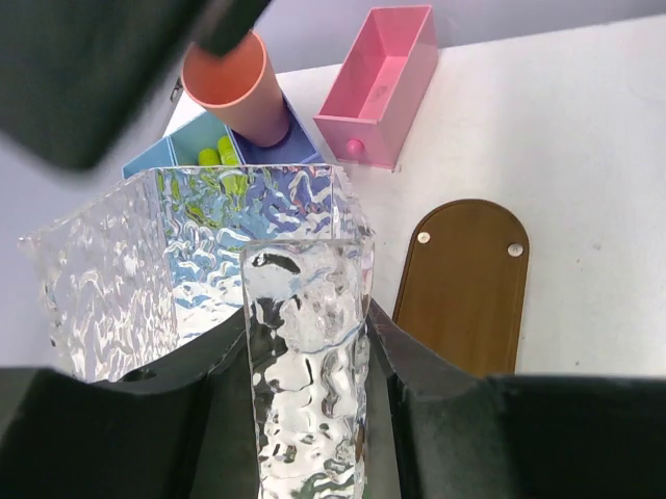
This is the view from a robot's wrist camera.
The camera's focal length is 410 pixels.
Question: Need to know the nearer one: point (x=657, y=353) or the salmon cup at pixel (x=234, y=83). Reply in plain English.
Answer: Pretty sure it's point (x=657, y=353).

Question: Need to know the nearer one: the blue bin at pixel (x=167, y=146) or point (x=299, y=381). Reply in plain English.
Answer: Pretty sure it's point (x=299, y=381).

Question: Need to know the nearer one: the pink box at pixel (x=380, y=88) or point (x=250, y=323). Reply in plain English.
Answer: Pretty sure it's point (x=250, y=323).

